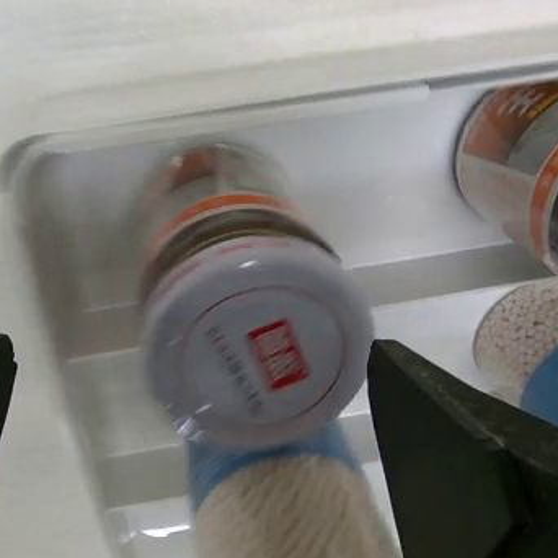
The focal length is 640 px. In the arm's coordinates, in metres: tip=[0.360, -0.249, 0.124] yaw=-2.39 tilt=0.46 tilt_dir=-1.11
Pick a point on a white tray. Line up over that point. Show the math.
White tray: at (361, 126)
Where the gripper would land: (183, 335)
Offset right in the picture ≈ 0.076 m
Offset up in the picture ≈ 0.027 m
Picture right, in the arm's axes = (cos(yaw), sin(yaw)) = (cos(-2.39), sin(-2.39)) = (-0.731, -0.683)
Picture up, in the arm's axes = (-sin(yaw), cos(yaw)) = (0.683, -0.731)
Move = offset right · picture right + offset up · picture up = 0.076 · (-0.731, -0.683) + 0.027 · (0.683, -0.731) = (-0.037, -0.072) m
Target = tip + move = (0.360, -0.249) + (-0.037, -0.072) = (0.323, -0.321) m
Distance to move = √((-0.037)² + (-0.072)²) = 0.081 m
Lined up to begin with (within 0.02 m)? 0.081 ≥ 0.02, so no
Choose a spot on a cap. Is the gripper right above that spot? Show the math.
Cap: at (256, 327)
Where the gripper would land: (183, 335)
Offset right in the picture ≈ 0.018 m
Offset up in the picture ≈ 0.001 m
Picture right, in the arm's axes = (cos(yaw), sin(yaw)) = (cos(-2.39), sin(-2.39)) = (-0.731, -0.683)
Picture up, in the arm's axes = (-sin(yaw), cos(yaw)) = (0.683, -0.731)
Move = offset right · picture right + offset up · picture up = 0.018 · (-0.731, -0.683) + 0.001 · (0.683, -0.731) = (-0.012, -0.013) m
Target = tip + move = (0.360, -0.249) + (-0.012, -0.013) = (0.348, -0.262) m
Distance to move = √((-0.012)² + (-0.013)²) = 0.018 m
Lined up (within 0.02 m)? 0.018 < 0.02, so yes
